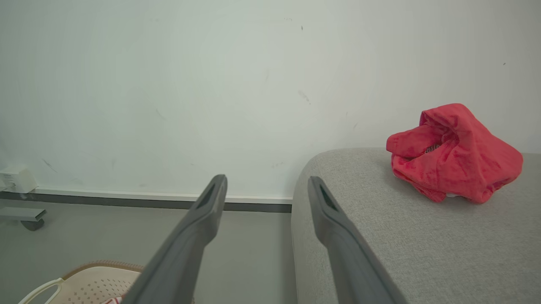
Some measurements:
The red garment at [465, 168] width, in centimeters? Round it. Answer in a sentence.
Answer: The red garment at [465, 168] is roughly 13 centimeters across.
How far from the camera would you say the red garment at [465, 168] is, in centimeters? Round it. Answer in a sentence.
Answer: The red garment at [465, 168] lies at roughly 24 centimeters from the camera.
